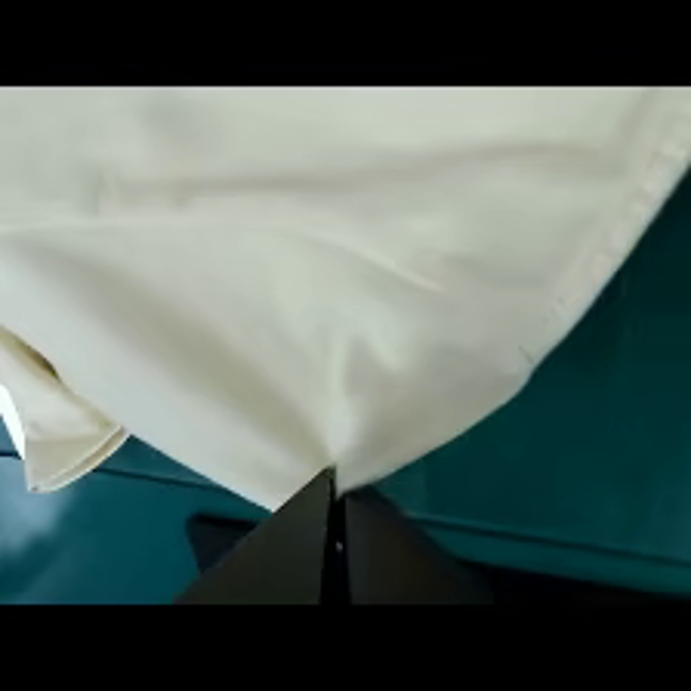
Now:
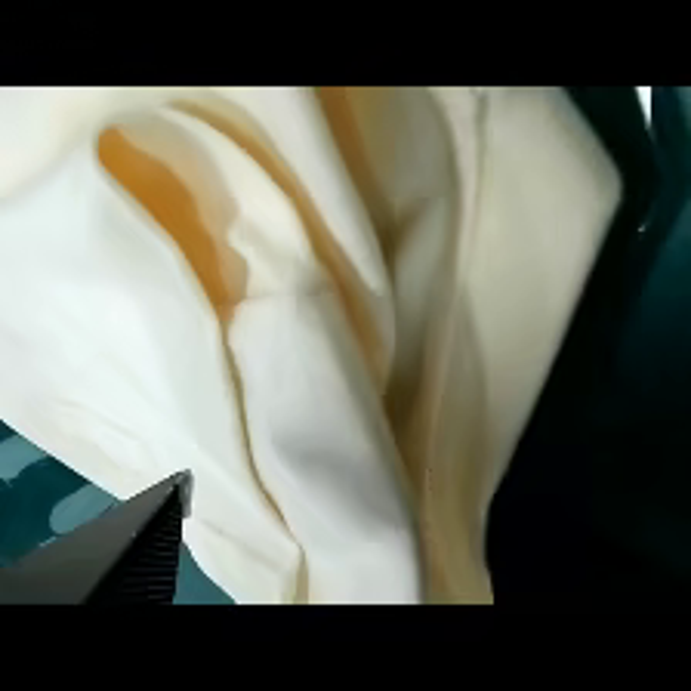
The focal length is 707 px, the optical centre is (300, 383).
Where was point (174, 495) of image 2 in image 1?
on the gripper
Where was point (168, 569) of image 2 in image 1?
on the gripper
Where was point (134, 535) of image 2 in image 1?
on the gripper
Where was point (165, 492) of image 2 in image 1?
on the gripper
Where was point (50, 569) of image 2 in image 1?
on the gripper
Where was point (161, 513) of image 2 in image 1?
on the gripper
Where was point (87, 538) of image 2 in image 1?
on the gripper
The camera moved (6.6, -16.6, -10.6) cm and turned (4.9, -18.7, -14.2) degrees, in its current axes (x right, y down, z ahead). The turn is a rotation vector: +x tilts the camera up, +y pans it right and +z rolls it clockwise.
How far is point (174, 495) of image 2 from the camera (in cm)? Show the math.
In image 1: it moves with the camera, so can't triangulate
Depth by eye: about 15.2 cm
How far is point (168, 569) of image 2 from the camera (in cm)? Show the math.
In image 1: it moves with the camera, so can't triangulate
Depth by eye: about 15.0 cm
